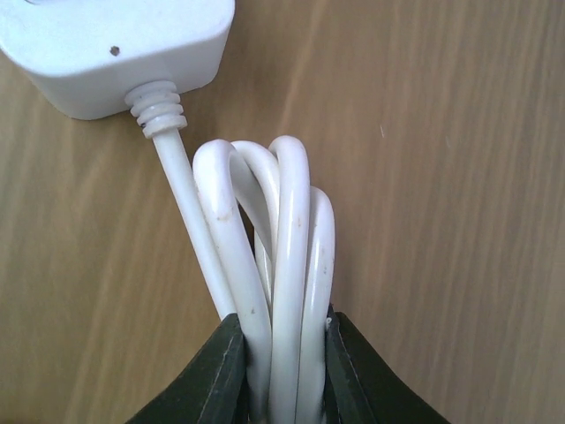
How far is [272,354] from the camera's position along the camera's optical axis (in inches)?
3.01

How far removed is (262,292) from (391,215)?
70mm

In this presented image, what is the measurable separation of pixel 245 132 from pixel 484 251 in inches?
4.35

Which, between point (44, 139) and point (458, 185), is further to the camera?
point (458, 185)

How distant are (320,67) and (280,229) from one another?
70 mm

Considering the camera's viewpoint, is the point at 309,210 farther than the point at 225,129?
No

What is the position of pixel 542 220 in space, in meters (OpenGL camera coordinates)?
(0.118, -0.003, -0.156)

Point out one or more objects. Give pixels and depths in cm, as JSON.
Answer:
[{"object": "white power strip", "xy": [115, 49], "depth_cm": 6.9}]

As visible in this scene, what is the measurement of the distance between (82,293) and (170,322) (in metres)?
0.026

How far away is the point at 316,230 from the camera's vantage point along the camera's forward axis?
8.0 cm

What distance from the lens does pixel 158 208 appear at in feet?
0.334

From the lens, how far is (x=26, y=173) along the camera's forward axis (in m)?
0.091

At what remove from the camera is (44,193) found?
9.2 centimetres

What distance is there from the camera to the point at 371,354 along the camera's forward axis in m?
0.066

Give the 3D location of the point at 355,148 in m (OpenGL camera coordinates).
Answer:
(0.025, 0.023, -0.123)

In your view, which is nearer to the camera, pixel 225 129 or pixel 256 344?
pixel 256 344

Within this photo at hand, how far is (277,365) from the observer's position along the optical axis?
2.97 inches

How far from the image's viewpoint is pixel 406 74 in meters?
0.130
